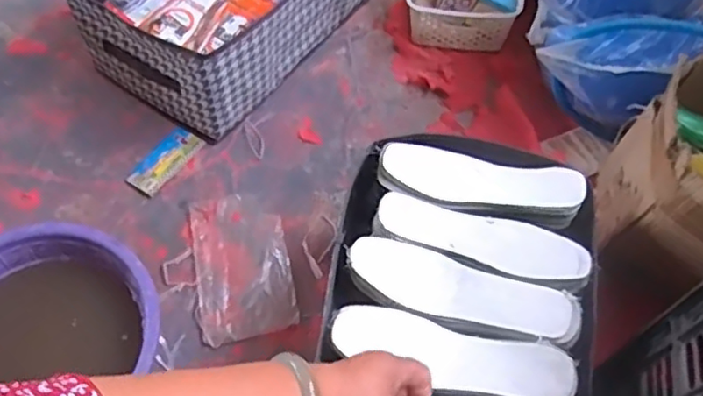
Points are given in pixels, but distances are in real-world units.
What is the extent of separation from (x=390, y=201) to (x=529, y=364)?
0.224 m

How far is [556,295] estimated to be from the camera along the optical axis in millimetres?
645

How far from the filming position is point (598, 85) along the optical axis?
0.869 metres

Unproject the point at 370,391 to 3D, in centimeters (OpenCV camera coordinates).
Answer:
(1.4, 14.3, 45.9)

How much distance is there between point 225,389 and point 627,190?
58.6 cm

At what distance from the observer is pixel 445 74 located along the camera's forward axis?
3.487ft

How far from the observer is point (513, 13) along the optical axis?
1030 millimetres

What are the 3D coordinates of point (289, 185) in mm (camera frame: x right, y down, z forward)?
(-93, -19, 935)

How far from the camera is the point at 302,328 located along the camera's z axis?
0.830 meters

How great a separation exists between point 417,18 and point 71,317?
70.5 centimetres

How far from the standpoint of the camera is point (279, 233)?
2.924 ft

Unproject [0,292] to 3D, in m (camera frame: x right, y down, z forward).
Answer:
(-0.449, 0.120, 0.796)

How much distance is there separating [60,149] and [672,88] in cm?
86.5

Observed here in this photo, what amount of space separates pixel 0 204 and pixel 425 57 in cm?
71.8

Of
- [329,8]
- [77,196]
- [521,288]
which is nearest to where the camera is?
[521,288]

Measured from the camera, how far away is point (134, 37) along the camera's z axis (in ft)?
2.846

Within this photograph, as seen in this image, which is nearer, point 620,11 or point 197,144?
point 620,11

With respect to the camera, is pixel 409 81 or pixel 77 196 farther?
pixel 409 81

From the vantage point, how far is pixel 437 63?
1074 mm

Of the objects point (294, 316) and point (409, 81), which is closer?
point (294, 316)

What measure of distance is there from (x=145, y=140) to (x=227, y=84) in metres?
0.185

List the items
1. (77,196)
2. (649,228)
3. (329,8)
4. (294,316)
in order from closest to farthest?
(649,228) < (294,316) < (77,196) < (329,8)

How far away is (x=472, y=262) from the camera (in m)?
0.671
